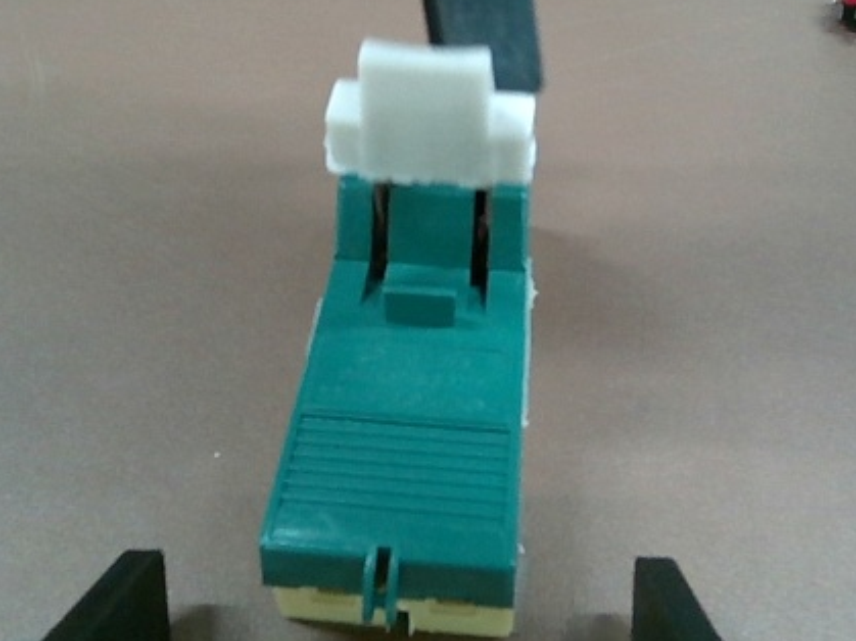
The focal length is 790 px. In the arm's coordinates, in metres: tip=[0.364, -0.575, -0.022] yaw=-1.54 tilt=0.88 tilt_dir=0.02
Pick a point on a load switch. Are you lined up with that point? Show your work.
Load switch: pixel (403, 397)
Going straight down, the gripper lands at: (400, 601)
Offset right in the picture ≈ 0.002 m
Offset up in the picture ≈ 0.022 m
Picture right, in the arm's axes = (cos(yaw), sin(yaw)) = (cos(-1.54), sin(-1.54)) = (0.031, -1.000)
Picture up, in the arm's axes = (-sin(yaw), cos(yaw)) = (1.000, 0.031)
Move = offset right × picture right + offset up × picture up = 0.002 × (0.031, -1.000) + 0.022 × (1.000, 0.031) = (0.022, -0.001) m
New position = tip + move = (0.364, -0.575) + (0.022, -0.001) = (0.386, -0.576) m
Length of the move = √(0.022² + (-0.001)²) = 0.022 m
Lined up (within 0.02 m)? 0.022 ≥ 0.02, so no
